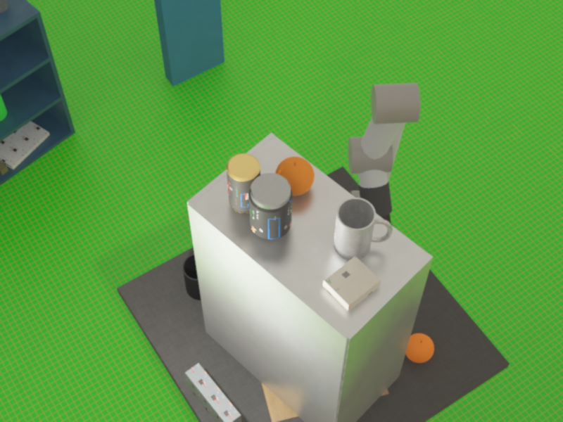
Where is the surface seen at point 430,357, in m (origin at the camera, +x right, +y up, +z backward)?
(0.373, -0.368, -2.322)

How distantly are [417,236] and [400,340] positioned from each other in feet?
4.96

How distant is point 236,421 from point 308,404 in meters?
0.18

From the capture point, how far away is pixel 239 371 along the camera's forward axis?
2336 mm

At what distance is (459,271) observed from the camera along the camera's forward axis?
3.47 meters

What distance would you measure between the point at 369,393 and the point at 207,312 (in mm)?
440

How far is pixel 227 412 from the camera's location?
2.18 meters

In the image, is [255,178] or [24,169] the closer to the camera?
[255,178]

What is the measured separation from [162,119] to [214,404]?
1888 mm

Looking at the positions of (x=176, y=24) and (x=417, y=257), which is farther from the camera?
(x=176, y=24)

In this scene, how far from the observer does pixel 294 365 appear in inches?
80.55

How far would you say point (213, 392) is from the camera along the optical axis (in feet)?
7.25

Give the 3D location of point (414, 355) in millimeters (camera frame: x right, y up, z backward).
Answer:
(332, -360, -2307)

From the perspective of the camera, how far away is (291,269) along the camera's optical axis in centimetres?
181.0

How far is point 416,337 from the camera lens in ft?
7.61

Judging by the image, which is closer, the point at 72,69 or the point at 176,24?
the point at 176,24

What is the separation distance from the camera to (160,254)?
3501mm

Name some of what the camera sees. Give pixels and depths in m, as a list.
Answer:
- mug (357,238): 1.751 m
- jar (270,206): 1.744 m
